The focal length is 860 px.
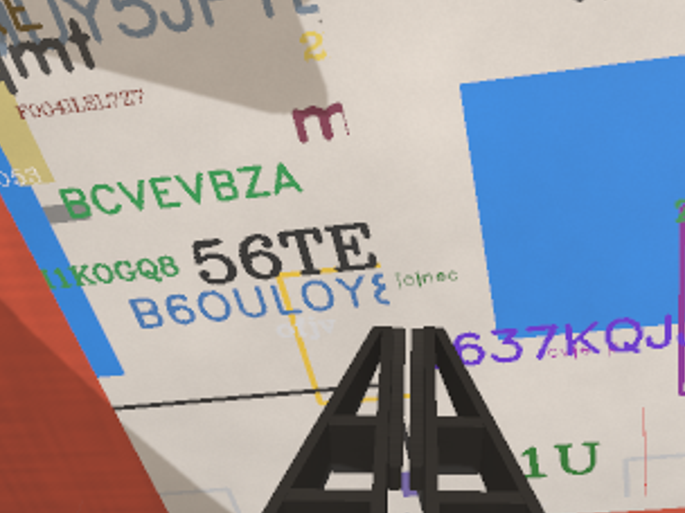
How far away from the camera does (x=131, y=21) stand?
18.9 cm

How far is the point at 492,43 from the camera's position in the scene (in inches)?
7.15

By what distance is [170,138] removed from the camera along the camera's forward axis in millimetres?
206

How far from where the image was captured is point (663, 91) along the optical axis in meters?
0.18

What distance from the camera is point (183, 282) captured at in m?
0.23
